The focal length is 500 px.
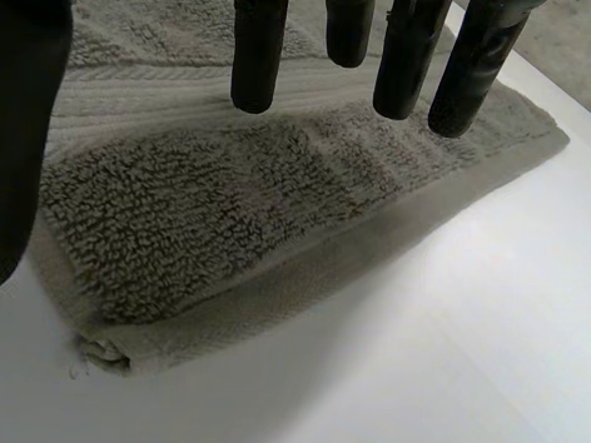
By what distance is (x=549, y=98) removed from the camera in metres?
0.545

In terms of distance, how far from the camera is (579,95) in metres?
0.601

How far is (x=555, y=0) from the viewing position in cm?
59.1

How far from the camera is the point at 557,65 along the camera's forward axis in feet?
1.988

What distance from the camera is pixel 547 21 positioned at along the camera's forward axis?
60.0cm
